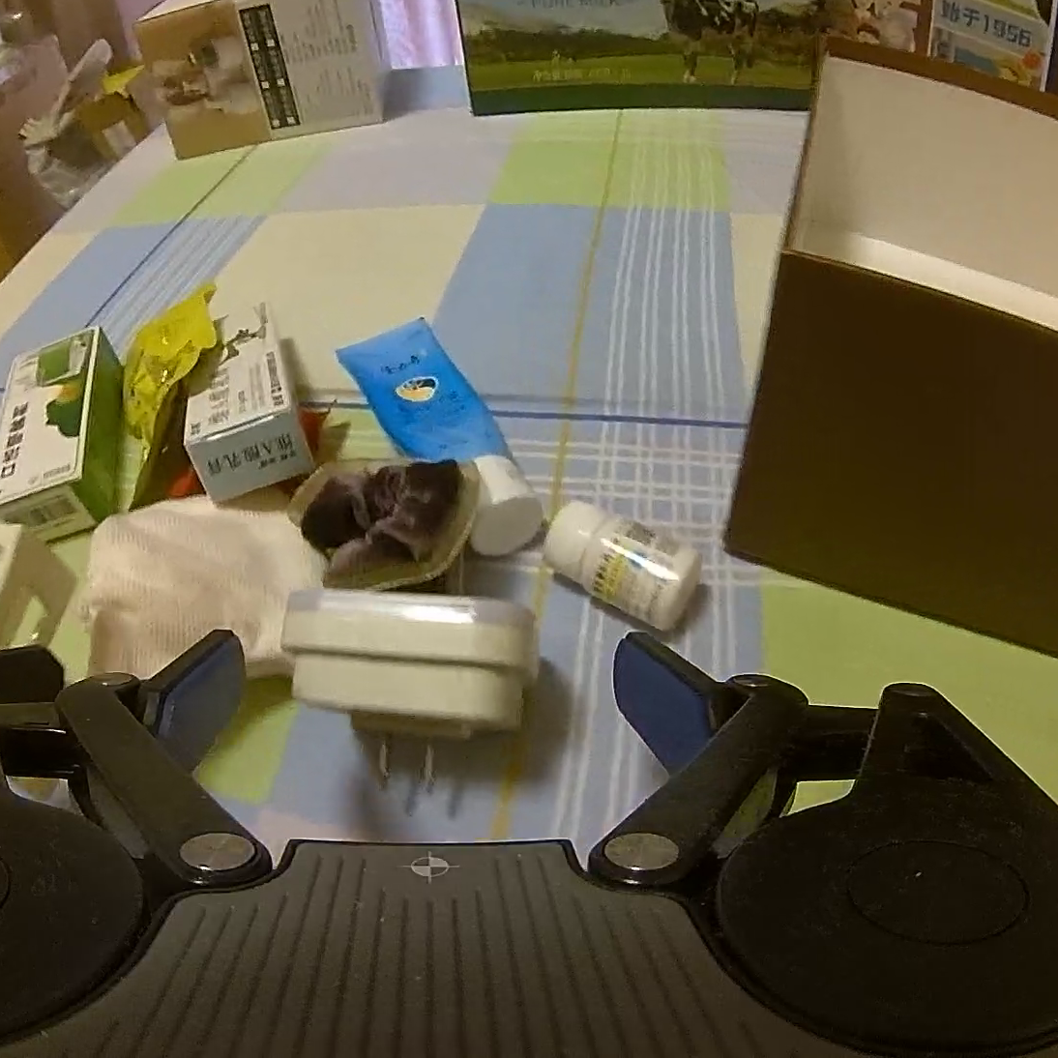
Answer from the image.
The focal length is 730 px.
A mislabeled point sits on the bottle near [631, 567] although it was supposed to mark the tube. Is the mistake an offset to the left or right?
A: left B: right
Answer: B
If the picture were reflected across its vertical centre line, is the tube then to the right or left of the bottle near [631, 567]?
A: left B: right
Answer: B
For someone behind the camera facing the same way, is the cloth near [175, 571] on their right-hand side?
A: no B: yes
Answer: A
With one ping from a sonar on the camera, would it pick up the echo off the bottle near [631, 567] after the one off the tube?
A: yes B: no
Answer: B
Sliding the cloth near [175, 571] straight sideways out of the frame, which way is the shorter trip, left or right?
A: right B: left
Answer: B
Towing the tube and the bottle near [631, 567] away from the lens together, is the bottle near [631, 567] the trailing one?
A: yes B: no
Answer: A
